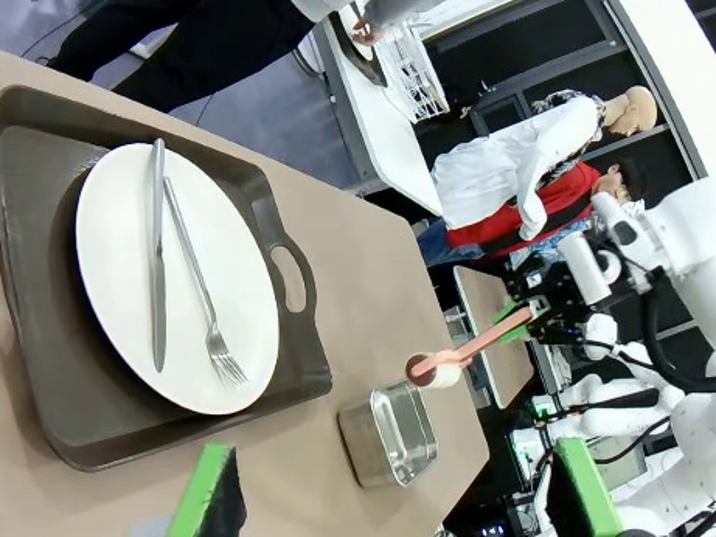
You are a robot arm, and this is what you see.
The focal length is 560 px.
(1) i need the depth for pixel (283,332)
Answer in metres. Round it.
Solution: 0.63
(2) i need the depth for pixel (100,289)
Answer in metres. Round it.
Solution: 0.39
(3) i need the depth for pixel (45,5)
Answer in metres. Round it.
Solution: 1.49
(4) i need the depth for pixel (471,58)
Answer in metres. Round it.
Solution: 4.64
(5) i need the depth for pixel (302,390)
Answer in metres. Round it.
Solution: 0.60
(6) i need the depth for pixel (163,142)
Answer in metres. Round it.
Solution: 0.51
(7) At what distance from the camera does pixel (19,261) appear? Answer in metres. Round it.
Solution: 0.35
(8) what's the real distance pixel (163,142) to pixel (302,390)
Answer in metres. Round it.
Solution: 0.30
